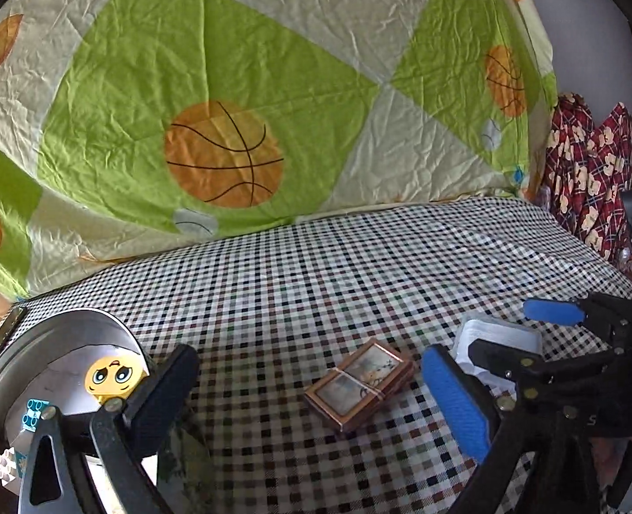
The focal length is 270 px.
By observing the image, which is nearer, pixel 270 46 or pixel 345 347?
pixel 345 347

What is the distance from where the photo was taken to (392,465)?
0.12 metres

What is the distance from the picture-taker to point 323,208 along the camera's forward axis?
16.38 inches

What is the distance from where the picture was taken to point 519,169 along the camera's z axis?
446mm

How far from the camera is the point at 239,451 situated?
0.14 metres

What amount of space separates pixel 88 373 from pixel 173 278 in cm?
19.4

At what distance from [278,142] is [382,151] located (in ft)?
0.53

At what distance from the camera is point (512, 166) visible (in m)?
0.44

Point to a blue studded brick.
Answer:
[35, 413]

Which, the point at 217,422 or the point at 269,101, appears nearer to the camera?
the point at 217,422

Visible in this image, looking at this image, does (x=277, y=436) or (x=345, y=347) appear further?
(x=345, y=347)

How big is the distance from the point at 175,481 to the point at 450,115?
546mm

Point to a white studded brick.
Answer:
[8, 466]

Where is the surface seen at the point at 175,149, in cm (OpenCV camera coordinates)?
(-18.1, -14.2, 29.7)

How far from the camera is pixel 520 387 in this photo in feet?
0.29

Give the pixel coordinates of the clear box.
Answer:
[499, 337]

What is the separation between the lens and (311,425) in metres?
0.15

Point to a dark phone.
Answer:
[6,331]

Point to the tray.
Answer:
(29,343)

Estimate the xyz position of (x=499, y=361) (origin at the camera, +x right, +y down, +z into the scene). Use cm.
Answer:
(10.4, 5.7, 11.7)

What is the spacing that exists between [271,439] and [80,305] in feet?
1.16

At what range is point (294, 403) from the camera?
0.564 feet

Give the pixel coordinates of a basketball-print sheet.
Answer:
(228, 100)
